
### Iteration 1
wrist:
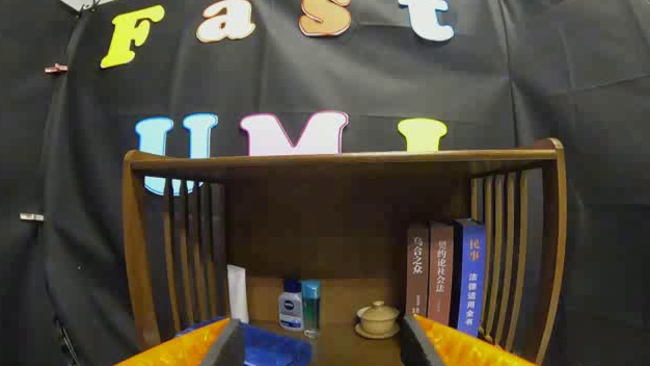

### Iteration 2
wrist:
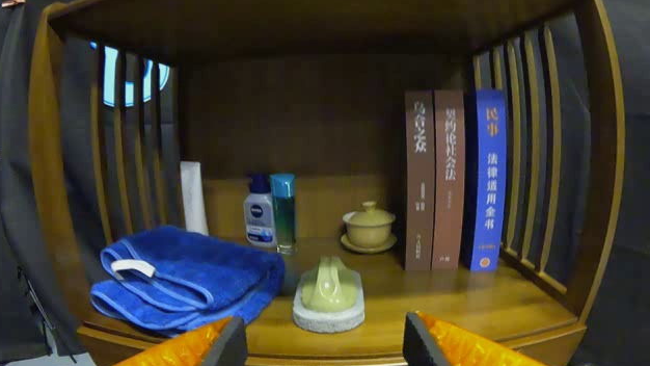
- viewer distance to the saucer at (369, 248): 0.504 m
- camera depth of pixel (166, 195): 0.514 m
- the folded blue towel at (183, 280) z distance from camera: 0.307 m
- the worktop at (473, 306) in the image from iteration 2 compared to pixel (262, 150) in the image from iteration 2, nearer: The worktop at (473, 306) in the image from iteration 2
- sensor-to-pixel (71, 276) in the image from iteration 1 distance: 1.017 m
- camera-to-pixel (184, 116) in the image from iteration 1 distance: 1.121 m
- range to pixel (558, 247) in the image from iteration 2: 0.815 m
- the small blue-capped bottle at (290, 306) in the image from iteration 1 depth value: 0.659 m
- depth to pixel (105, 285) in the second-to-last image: 1.065 m
